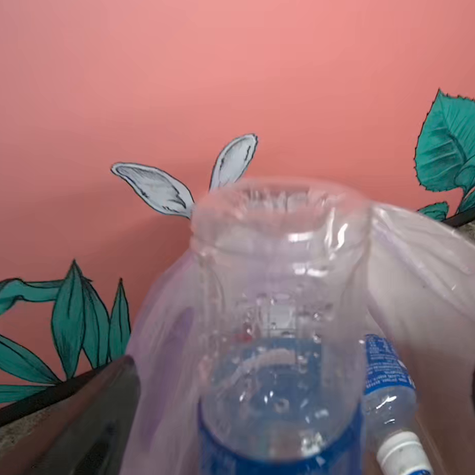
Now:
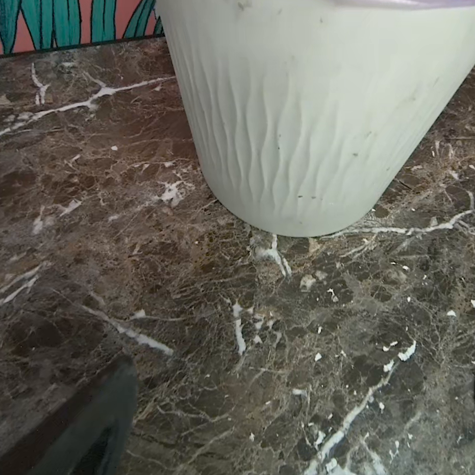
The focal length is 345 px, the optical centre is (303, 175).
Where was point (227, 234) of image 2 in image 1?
out of view
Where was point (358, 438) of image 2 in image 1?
out of view
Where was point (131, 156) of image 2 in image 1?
out of view
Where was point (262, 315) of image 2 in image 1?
out of view
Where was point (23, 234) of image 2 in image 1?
out of view
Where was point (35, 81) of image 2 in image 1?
hidden
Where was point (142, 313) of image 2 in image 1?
out of view
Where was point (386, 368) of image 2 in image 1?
out of view
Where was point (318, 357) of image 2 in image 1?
out of view
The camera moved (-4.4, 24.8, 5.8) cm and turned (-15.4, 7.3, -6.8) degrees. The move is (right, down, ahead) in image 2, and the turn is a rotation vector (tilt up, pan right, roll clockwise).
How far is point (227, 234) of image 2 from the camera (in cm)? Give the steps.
In image 1: out of view, so can't triangulate
Depth by eye ~ 33.6 cm
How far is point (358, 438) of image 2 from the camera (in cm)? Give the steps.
In image 1: out of view, so can't triangulate
Depth by eye ~ 26.0 cm
